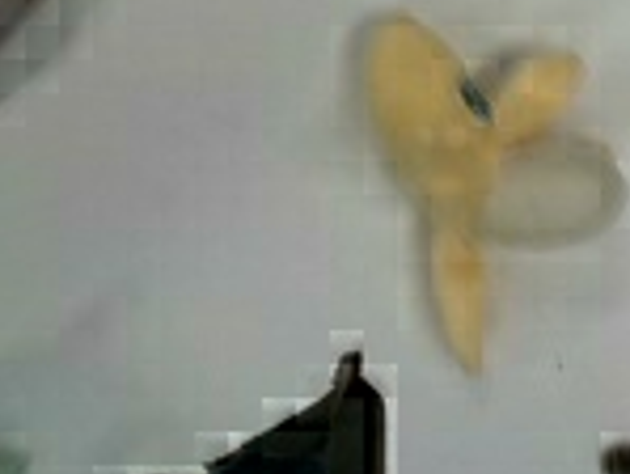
- Taking depth into account, what's the distance between the spot at pixel 572,285 and the spot at pixel 23,141? Use mm. A rough figure will do. Answer in a sentence.
- Between the spot at pixel 572,285 and the spot at pixel 23,141, the distance is 212 mm.
- Distance from the spot at pixel 365,44 to the spot at pixel 264,44? Use mm. A rough figure will do. Answer in a sentence.
- Going straight from the spot at pixel 264,44 to the spot at pixel 365,44 covers 38 mm.
- In this picture, how far from the camera is the spot at pixel 572,285? Use mm. A rough figure will do. Answer in a sentence.
- The z-distance from the camera to the spot at pixel 572,285 is 477 mm.
- Depth of the spot at pixel 264,44 from the viewer? Use mm. A rough figure will do. Answer in a sentence.
- The spot at pixel 264,44 lies at roughly 490 mm from the camera.
